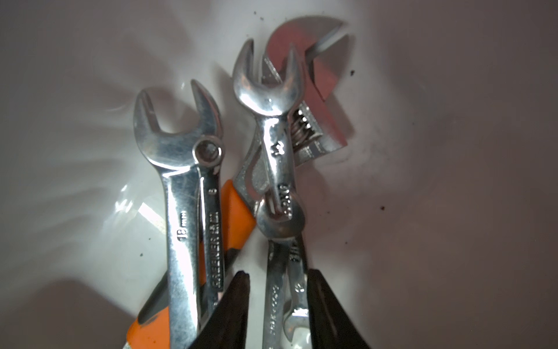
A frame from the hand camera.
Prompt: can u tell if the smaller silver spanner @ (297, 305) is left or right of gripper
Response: Right.

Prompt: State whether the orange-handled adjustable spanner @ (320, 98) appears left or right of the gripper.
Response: Right.

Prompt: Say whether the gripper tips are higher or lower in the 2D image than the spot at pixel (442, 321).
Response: Higher.

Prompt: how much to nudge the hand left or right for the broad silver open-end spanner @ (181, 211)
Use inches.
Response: Left by 1.7 inches.

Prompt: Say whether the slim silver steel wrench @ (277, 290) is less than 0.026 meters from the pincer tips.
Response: Yes.

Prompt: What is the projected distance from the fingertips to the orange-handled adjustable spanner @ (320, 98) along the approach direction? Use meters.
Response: 0.033 meters.

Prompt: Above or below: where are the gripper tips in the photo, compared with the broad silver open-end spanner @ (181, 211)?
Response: Below.

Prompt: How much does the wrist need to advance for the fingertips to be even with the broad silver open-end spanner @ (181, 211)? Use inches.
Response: 0.3 inches.

